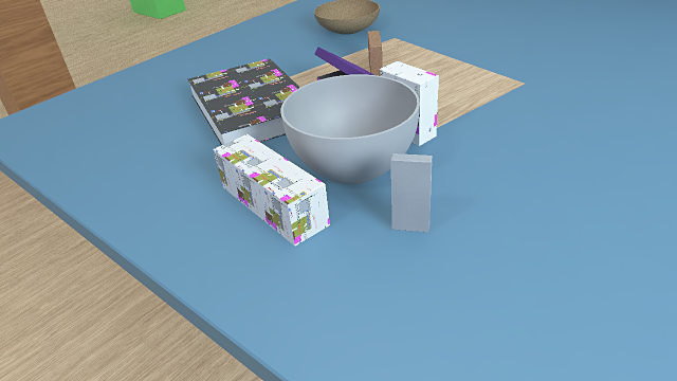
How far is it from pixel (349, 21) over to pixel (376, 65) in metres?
0.165
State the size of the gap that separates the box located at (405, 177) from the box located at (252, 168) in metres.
0.062
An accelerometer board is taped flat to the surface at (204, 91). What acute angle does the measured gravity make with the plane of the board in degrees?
89
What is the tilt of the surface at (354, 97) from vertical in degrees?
13
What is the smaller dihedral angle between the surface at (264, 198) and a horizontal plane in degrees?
90
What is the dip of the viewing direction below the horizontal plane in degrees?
36
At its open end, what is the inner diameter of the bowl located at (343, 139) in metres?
0.143
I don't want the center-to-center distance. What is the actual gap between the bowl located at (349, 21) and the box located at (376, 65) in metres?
0.095
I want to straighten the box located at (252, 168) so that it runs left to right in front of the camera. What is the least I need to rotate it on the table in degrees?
50
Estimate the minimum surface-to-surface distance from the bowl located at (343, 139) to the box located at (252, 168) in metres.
0.017
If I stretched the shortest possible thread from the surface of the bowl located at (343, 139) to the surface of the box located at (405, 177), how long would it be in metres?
0.038
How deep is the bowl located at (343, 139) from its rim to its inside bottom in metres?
0.072
